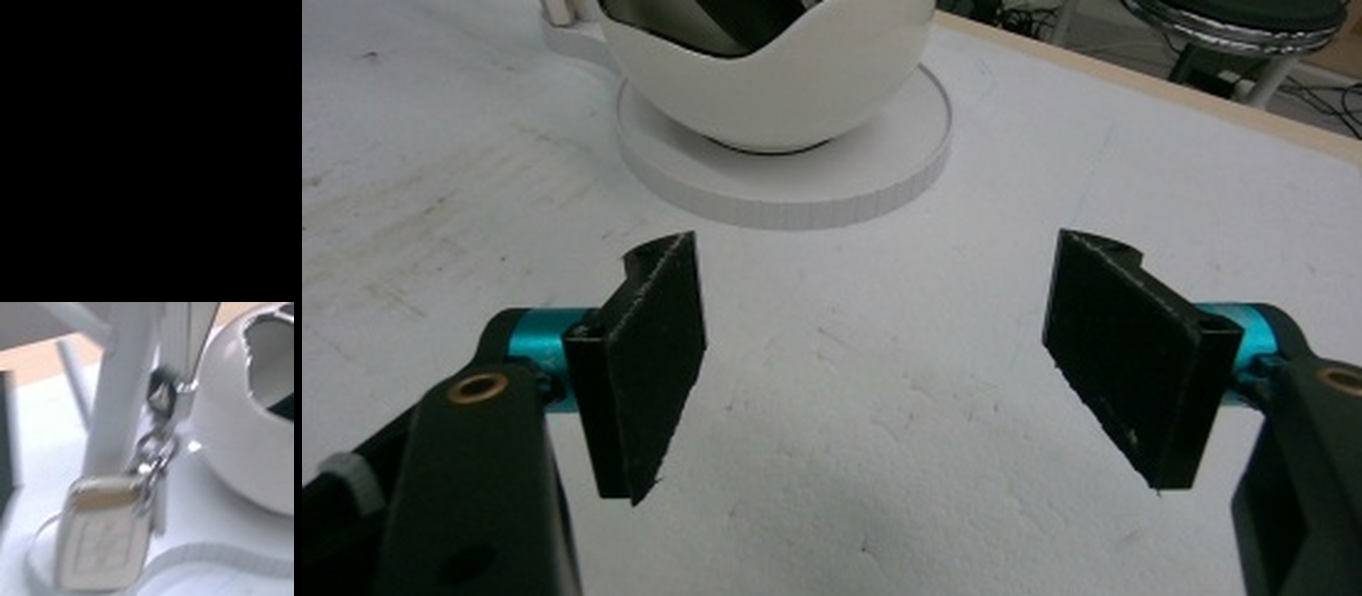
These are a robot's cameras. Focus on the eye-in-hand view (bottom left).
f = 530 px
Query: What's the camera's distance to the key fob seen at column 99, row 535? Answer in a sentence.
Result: Along the camera's viewing axis, the key fob seen at column 99, row 535 is 223 mm out.
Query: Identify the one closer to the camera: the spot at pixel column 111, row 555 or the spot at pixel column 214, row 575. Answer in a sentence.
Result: Of the spot at pixel column 214, row 575 and the spot at pixel column 111, row 555, the one nearer the lens is the spot at pixel column 111, row 555.
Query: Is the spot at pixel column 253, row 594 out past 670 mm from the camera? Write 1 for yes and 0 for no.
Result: 0
